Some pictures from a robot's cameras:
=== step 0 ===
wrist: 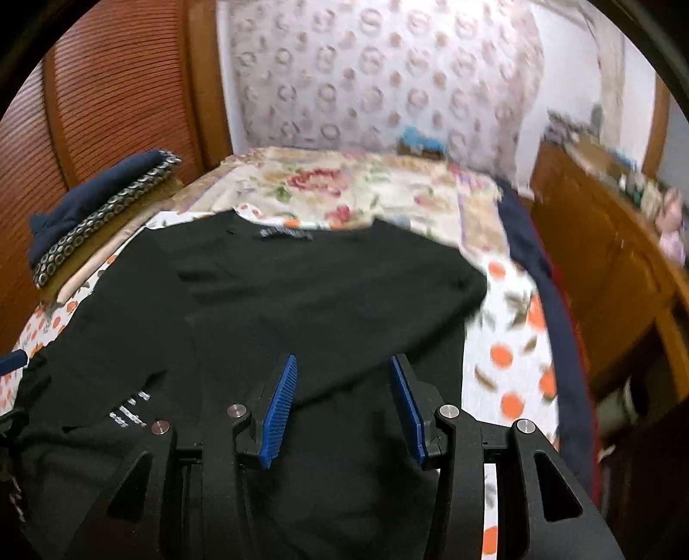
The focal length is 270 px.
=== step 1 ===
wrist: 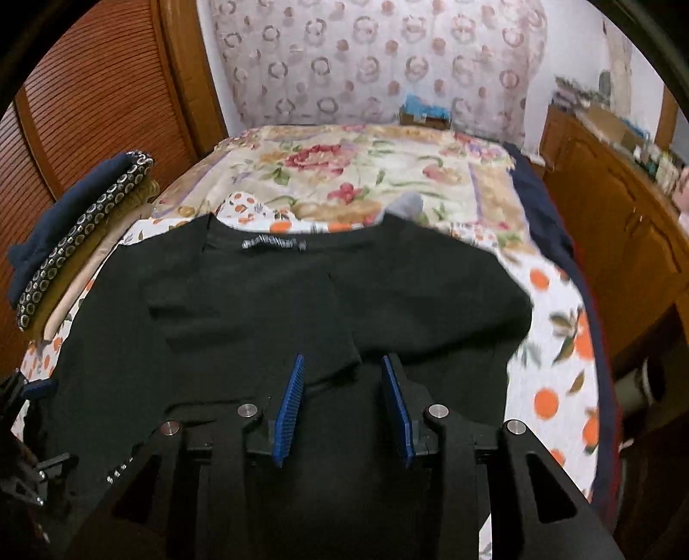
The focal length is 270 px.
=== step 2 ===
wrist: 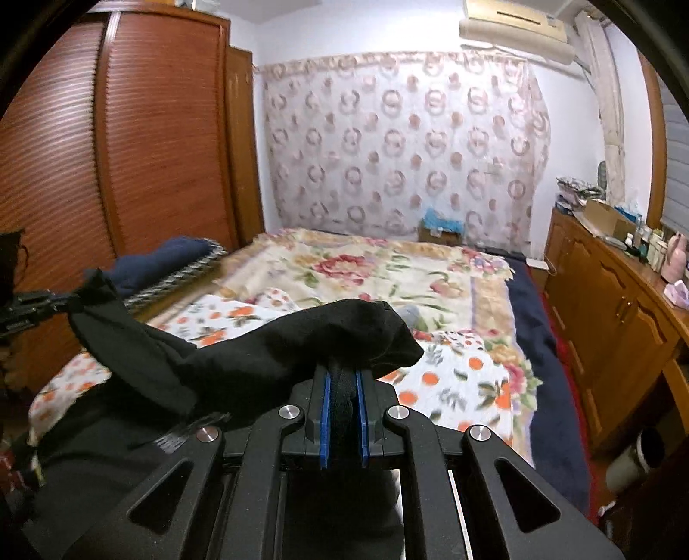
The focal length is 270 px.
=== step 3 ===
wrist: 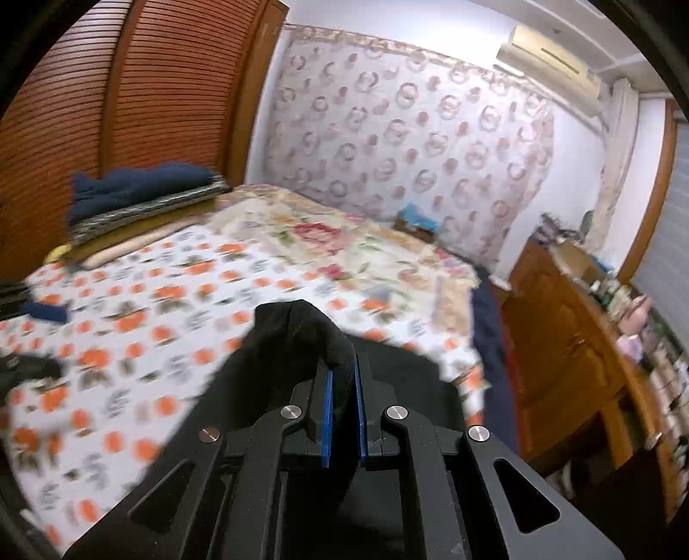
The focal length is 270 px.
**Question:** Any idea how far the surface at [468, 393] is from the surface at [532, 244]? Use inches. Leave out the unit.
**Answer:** 72.1

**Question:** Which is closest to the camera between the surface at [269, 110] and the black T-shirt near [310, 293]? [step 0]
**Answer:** black T-shirt near [310, 293]

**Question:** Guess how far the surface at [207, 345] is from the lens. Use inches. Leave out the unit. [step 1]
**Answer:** 6.2

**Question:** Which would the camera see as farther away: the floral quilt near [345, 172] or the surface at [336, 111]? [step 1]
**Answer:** surface at [336, 111]

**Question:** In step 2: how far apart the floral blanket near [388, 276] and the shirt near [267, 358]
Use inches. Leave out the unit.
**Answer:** 37.3

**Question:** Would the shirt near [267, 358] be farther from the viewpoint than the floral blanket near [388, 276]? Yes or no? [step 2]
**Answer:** No.

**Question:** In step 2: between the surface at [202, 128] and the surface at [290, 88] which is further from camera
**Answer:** surface at [290, 88]

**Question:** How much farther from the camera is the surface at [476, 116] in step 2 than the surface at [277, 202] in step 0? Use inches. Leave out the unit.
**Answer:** 18.5

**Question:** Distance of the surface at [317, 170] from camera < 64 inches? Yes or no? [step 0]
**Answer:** Yes.

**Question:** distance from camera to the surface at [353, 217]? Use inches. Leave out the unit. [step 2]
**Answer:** 79.4

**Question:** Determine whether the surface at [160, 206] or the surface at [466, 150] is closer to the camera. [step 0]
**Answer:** surface at [160, 206]

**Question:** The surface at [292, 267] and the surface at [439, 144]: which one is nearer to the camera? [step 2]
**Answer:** surface at [292, 267]

